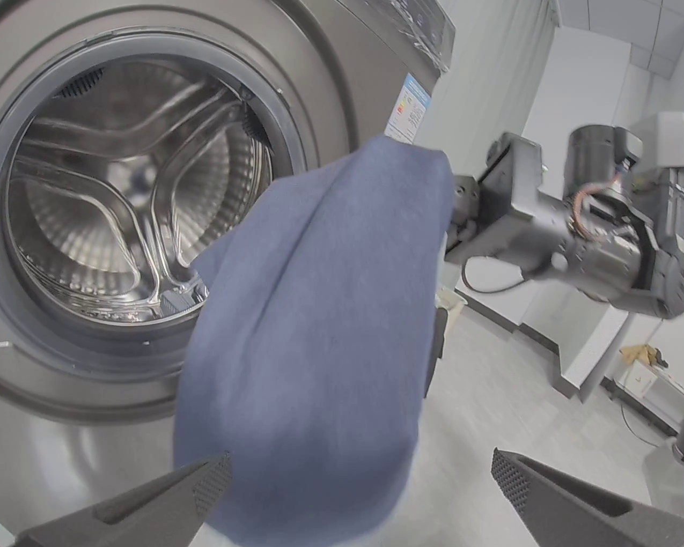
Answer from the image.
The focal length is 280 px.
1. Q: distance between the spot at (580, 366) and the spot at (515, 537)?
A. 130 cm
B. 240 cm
A.
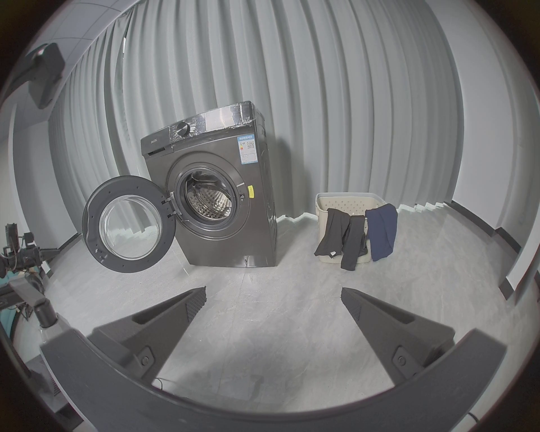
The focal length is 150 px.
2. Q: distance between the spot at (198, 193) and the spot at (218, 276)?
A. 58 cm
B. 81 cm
A.
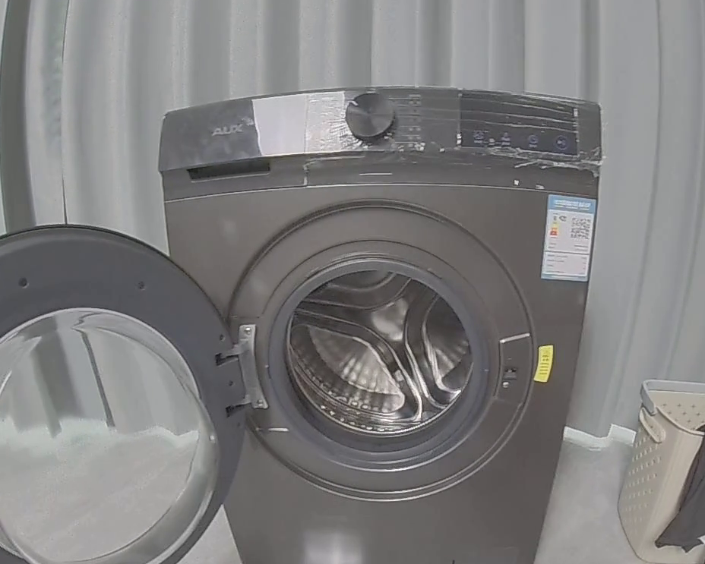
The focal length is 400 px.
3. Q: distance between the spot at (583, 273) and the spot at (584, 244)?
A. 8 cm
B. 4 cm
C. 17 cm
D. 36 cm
B.
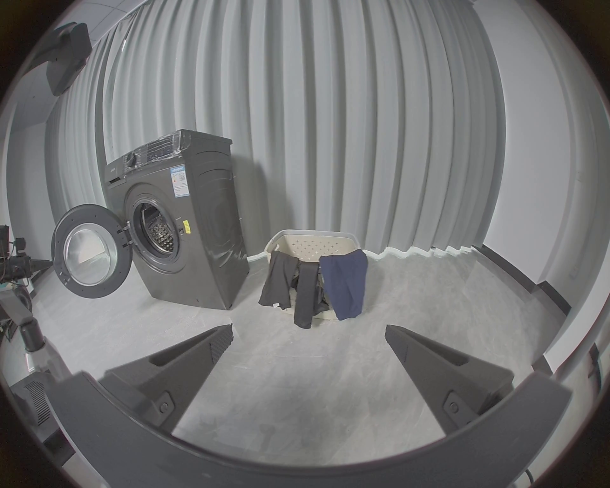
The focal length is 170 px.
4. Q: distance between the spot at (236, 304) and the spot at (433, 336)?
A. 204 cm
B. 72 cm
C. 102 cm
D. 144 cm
C.
